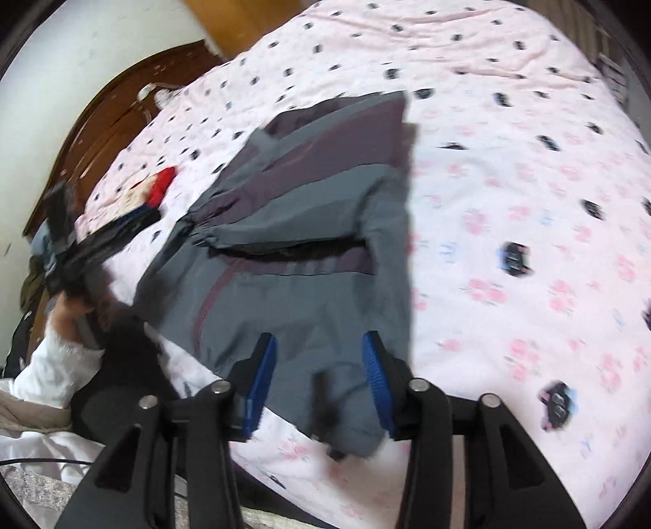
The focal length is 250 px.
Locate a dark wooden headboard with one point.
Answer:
(122,110)

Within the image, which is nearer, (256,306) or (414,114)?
(256,306)

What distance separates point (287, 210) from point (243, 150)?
204 millimetres

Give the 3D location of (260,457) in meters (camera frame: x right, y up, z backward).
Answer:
(-0.051, -0.160, -0.171)

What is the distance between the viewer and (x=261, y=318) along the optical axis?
8.06 inches

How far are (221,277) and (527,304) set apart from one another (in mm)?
275

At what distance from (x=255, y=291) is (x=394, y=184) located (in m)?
0.154

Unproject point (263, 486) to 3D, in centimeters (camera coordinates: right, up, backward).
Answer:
(-4.9, -18.8, -15.9)

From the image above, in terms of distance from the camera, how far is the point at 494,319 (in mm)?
142

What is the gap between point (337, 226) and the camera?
19.3cm

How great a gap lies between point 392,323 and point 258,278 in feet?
0.421

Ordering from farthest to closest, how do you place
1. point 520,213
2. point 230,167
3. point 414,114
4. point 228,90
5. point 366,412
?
1. point 228,90
2. point 230,167
3. point 414,114
4. point 520,213
5. point 366,412

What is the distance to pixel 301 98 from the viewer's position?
0.445 m

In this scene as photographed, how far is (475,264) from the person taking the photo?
0.551ft

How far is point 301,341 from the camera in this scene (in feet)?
0.627

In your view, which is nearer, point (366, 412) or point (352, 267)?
point (366, 412)

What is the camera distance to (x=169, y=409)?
0.215ft

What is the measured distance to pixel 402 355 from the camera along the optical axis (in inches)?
6.13
